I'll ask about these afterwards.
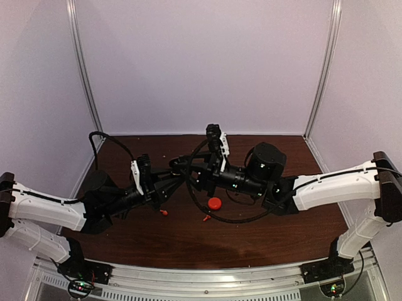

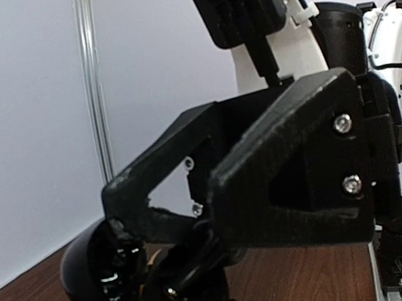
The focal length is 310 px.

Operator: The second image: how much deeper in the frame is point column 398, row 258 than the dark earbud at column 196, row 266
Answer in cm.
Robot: 37.8 centimeters
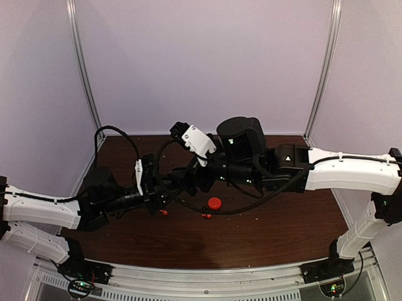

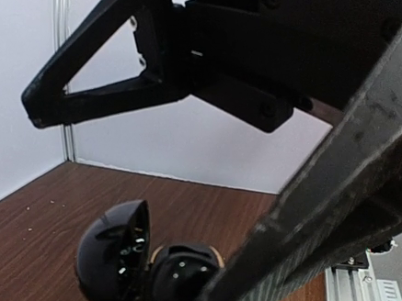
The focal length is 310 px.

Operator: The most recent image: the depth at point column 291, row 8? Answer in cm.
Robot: 8.7 centimeters
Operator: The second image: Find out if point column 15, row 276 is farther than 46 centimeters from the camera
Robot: Yes
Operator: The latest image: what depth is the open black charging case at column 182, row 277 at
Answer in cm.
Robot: 7.1 centimeters
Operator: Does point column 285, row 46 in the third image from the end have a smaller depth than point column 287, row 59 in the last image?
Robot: No
